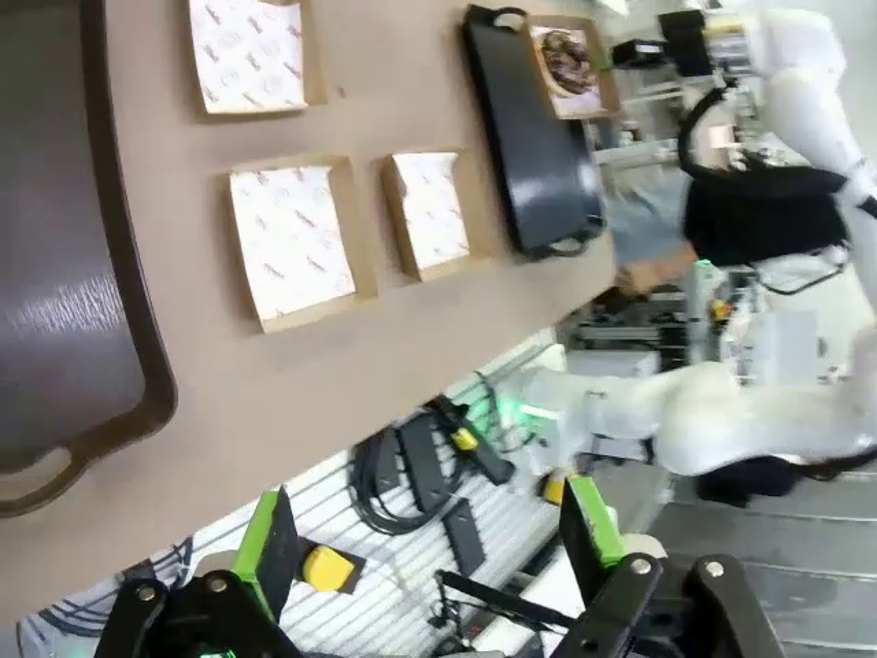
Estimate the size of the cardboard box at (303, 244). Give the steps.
Physical size ~ 15.0 cm
Edge pixels: (285, 160), (319, 318)
Size in pixels = sqrt((319 - 285)**2 + (318 - 160)**2) = 162 px
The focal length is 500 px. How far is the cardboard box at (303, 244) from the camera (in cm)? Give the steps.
Distance = focal length * physical size / size in pixels = 500 * 15.0 / 162 = 46.3 cm
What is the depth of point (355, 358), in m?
0.50
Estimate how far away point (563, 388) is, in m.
0.90
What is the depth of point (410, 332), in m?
0.55
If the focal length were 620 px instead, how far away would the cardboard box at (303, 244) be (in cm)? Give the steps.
Distance = focal length * physical size / size in pixels = 620 * 15.0 / 162 = 57.4 cm
